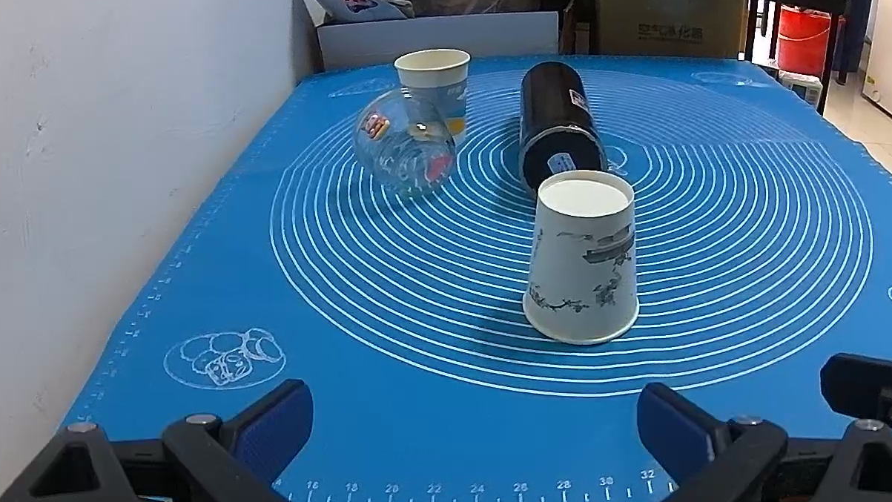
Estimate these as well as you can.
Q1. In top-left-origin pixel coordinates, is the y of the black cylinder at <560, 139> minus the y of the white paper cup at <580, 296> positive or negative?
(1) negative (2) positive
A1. (1) negative

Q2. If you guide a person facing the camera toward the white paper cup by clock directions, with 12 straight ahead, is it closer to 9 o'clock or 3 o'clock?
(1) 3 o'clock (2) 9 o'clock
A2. (2) 9 o'clock

